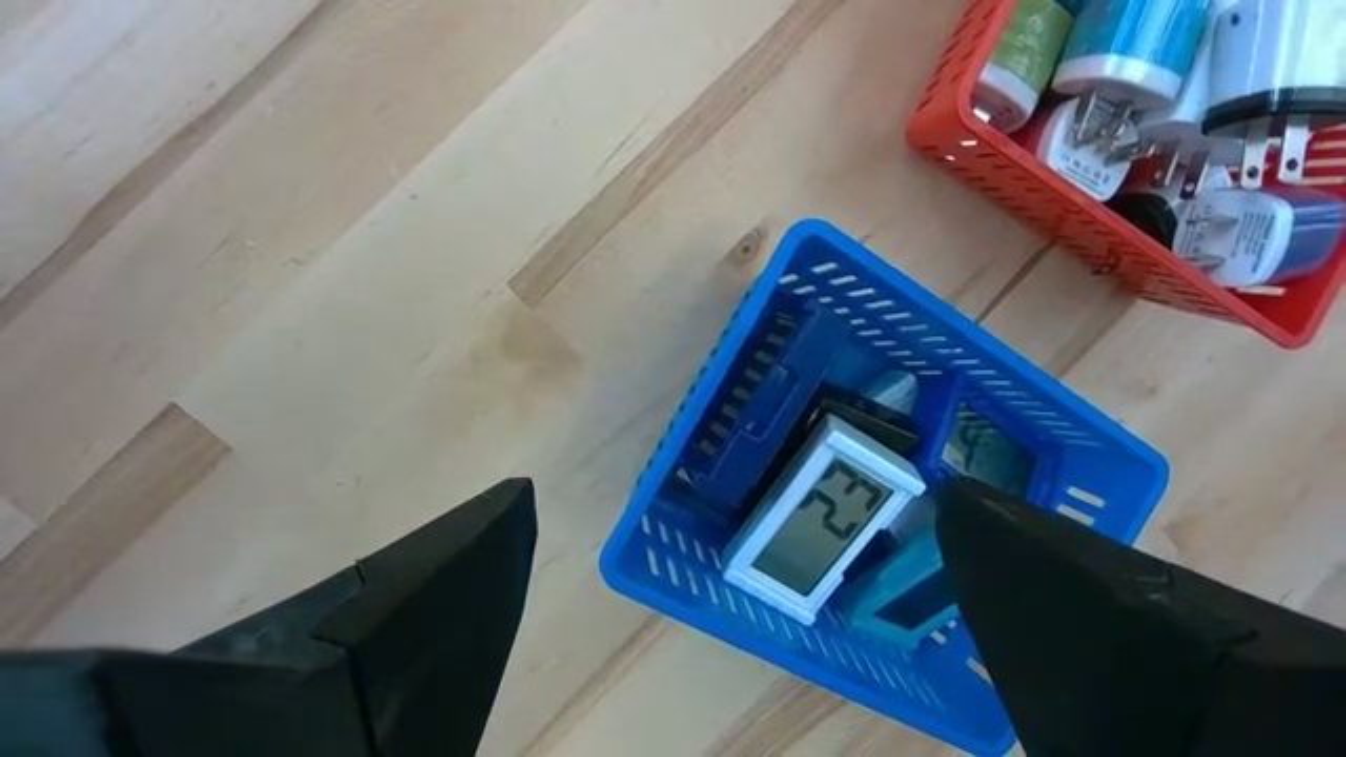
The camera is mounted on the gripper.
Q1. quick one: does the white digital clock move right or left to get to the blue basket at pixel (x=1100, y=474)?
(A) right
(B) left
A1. A

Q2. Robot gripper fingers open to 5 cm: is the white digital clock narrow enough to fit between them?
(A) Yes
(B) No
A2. A

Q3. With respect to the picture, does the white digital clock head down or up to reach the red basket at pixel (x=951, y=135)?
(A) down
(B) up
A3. B

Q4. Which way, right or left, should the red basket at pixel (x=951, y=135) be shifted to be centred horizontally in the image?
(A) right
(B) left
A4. B

